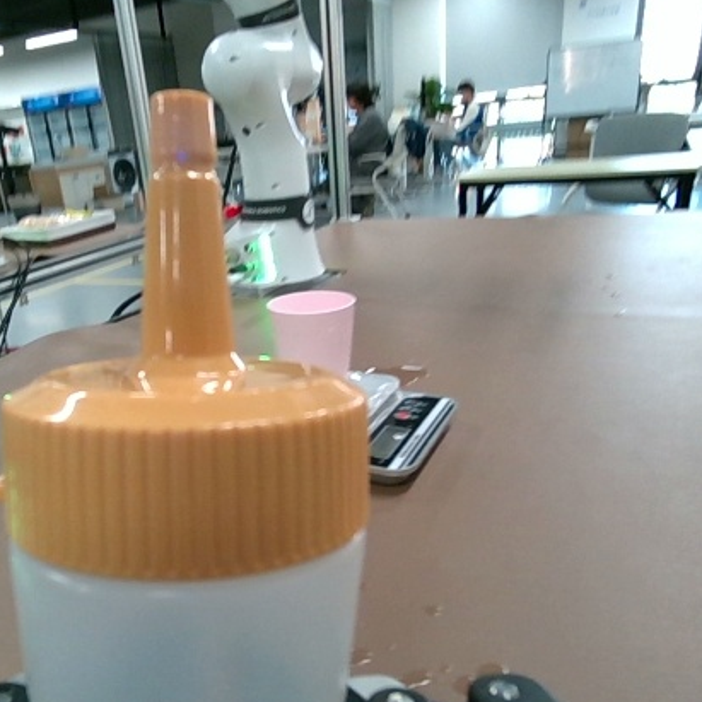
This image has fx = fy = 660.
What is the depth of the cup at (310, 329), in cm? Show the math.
Real size ≈ 6.7 cm
Endpoints: (273, 326), (351, 334)
Apparent size = √((351 - 273)² + (334 - 326)²) = 78 px
Distance = focal length · real size / apparent size = 660 · 6.7 / 78 = 56.7 cm
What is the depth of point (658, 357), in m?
0.70
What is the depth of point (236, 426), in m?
0.08
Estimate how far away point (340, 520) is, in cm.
9.2
